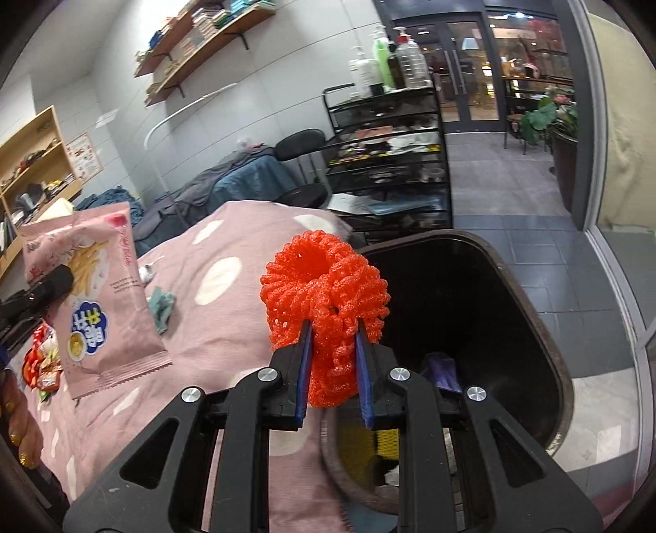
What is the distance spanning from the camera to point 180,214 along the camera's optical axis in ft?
3.127

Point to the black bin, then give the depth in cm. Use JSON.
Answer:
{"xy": [471, 307], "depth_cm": 32.0}

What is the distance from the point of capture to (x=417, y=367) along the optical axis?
1.512ft

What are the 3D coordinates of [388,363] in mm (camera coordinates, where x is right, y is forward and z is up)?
(20, 86, -36)

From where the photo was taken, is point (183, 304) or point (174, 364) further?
point (183, 304)

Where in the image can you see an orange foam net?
(324, 295)

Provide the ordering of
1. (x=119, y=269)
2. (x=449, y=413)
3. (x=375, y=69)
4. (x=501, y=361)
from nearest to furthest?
1. (x=449, y=413)
2. (x=119, y=269)
3. (x=501, y=361)
4. (x=375, y=69)

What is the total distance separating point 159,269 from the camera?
408mm

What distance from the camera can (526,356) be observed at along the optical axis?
7.20 inches

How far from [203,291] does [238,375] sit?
0.154 m

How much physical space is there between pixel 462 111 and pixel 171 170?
4050 millimetres

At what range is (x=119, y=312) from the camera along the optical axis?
11.5cm

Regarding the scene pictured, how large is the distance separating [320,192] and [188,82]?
4.384ft

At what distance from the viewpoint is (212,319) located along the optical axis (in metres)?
0.227

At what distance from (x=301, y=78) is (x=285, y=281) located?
1347 mm

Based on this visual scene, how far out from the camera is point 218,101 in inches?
50.09

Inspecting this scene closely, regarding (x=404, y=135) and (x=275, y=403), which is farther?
(x=404, y=135)

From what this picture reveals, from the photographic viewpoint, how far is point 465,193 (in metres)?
1.802

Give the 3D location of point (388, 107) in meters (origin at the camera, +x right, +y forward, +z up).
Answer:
(0.167, 0.632, 0.470)
